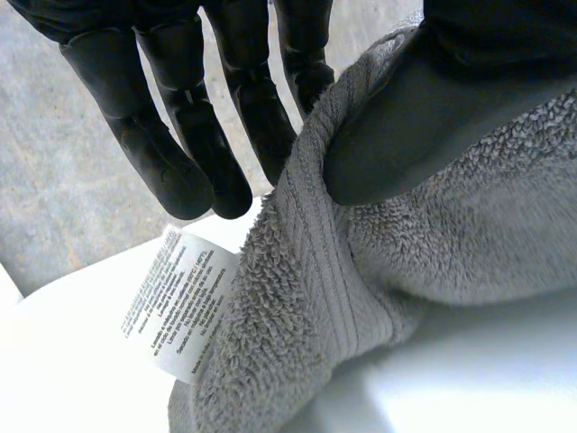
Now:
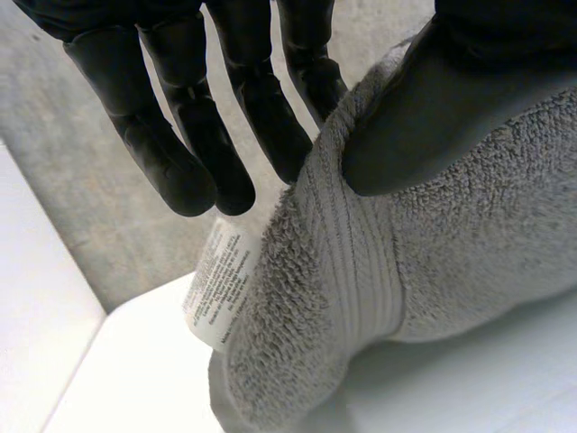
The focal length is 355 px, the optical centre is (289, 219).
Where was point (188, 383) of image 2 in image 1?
[103, 373]
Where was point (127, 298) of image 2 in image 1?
[52, 278]
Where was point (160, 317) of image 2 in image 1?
[86, 296]
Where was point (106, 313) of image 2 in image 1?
[23, 296]
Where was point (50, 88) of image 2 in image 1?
out of view
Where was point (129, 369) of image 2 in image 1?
[31, 359]
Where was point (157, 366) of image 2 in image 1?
[67, 354]
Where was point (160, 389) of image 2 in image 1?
[65, 382]
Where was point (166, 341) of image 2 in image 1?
[86, 323]
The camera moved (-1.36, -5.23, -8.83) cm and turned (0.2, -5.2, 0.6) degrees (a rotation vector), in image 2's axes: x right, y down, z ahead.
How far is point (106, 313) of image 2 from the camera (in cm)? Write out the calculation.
Same point in image 1: (23, 296)
Lens distortion: small
Without the rotation = (23, 296) rotated by (-0.2, 5.2, -0.6) degrees = (71, 295)
Shift in x = 71 − 106 = -35 px
Pixels from centre = 71 − 289 = -218 px
Depth = (focal length × move right − pixels from centre × move ahead) ÷ shift = (355 × (-1.36) − (-218) × (-8.83)) ÷ (-35) = (-482.8 − 1924.94) ÷ (-35) = -2407.74 ÷ (-35) = 68.8 cm
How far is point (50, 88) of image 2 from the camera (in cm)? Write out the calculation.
Same point in image 1: out of view, so can't triangulate
Estimated depth ≈ 58.5 cm
